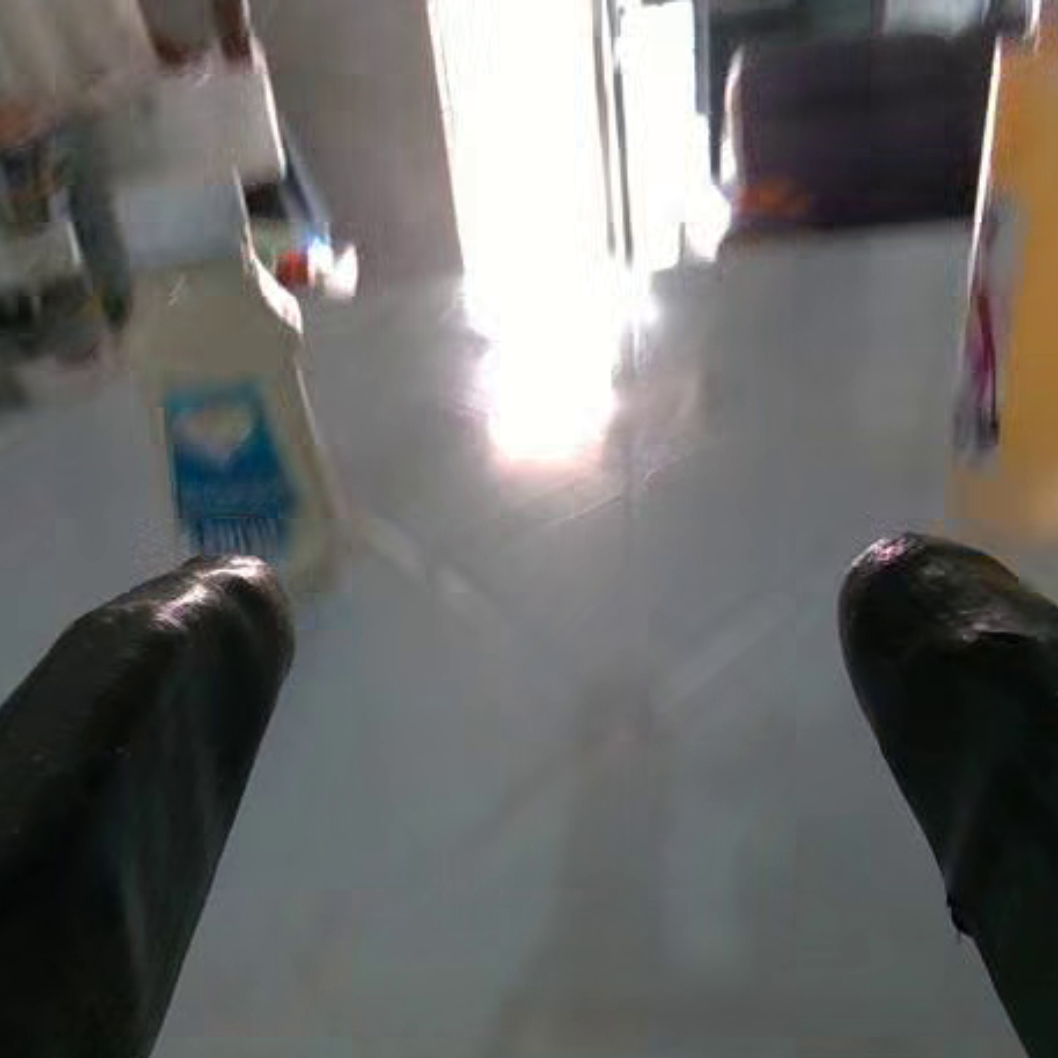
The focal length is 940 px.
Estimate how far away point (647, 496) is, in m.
0.388
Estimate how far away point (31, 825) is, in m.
0.058
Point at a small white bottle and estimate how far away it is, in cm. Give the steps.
Position in the image: (214, 341)
Edges: (165, 449), (309, 412)
Apparent size = √((309 − 165)² + (449 − 412)²) = 149 px
Actual size ≈ 4.6 cm
Distance from the camera = focal length × actual size ÷ apparent size = 940 × 4.6 ÷ 149 = 29.0 cm
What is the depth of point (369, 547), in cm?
38.0
